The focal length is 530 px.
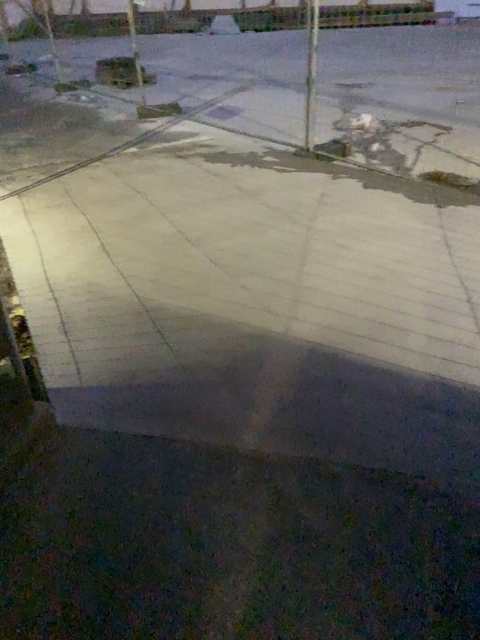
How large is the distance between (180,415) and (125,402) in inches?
9.9

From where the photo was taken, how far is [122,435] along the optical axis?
78.9 inches

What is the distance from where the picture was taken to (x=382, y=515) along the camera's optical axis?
5.36ft

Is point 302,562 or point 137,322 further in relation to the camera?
point 137,322

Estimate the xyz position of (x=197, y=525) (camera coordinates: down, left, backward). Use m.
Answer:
(0.66, 0.13, -1.64)

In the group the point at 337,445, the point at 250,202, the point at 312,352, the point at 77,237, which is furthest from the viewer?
the point at 250,202

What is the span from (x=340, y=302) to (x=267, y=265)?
67 centimetres

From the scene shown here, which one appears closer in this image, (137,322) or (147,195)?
(137,322)

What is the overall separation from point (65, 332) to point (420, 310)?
1.86m

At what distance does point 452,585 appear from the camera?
143 cm

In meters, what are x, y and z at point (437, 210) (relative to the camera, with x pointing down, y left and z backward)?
(-0.81, -1.56, -4.16)

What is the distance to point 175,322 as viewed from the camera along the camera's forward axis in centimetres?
279

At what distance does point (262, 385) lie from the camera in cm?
226

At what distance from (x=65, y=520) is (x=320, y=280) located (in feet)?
6.56

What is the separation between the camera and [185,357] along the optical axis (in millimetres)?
2477

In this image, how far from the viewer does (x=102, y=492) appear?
1.77 m

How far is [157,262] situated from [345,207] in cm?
166

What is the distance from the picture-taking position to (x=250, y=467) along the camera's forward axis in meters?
1.84

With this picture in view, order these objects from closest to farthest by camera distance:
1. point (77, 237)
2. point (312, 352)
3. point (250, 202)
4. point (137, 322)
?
point (312, 352), point (137, 322), point (77, 237), point (250, 202)

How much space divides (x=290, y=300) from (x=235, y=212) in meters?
1.58

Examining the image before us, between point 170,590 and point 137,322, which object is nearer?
point 170,590

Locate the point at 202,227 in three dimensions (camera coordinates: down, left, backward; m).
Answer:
(-0.66, 0.28, -4.05)

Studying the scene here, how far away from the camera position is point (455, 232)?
3736 millimetres
